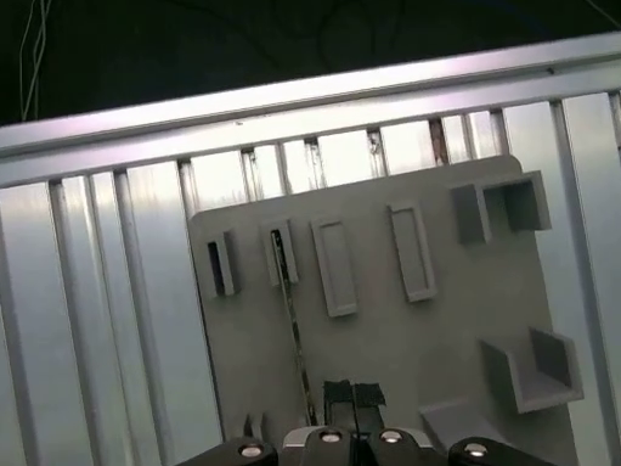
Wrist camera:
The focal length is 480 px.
Q1. Give me the range from the camera to the surface at (17,256). Use cm. Just the number.
A1. 29.7

Q2. Any idea how far the surface at (17,256) is from the surface at (322,5), in cm? Just the number.
A2. 101.6

Q3. How far off is the surface at (605,117) from the surface at (280,326), in cm? Just the number.
A3. 24.7

Q4. Say whether the surface at (322,5) sits closer to the lens than the surface at (77,398) does. True or false?
A4. false

Q5. Checking: how far is the surface at (528,134) from my camera right now, in cm? Just the number.
A5. 30.2

Q6. From this vantage point, how far off is the surface at (605,117), in cm? Just the number.
A6. 30.3

Q7. Judge whether the surface at (280,326) lies more than 40 cm away from the camera. True or false?
A7. false

